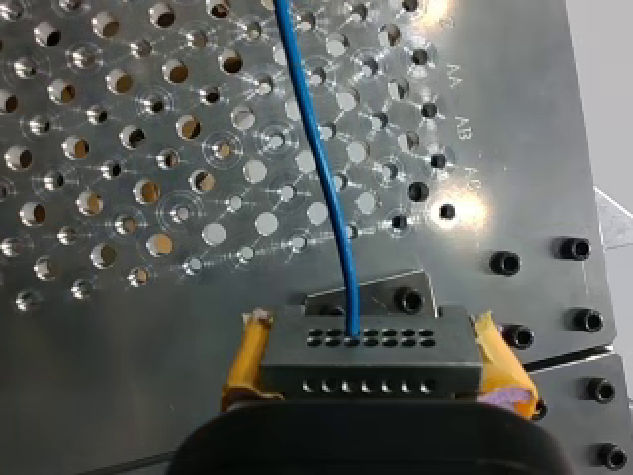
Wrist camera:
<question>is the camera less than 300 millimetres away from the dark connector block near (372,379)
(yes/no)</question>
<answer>Yes.</answer>
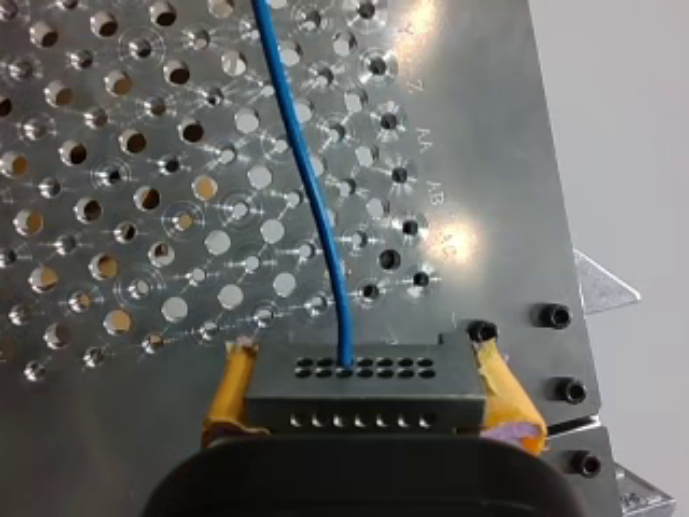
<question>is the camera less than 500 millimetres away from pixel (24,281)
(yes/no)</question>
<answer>Yes.</answer>
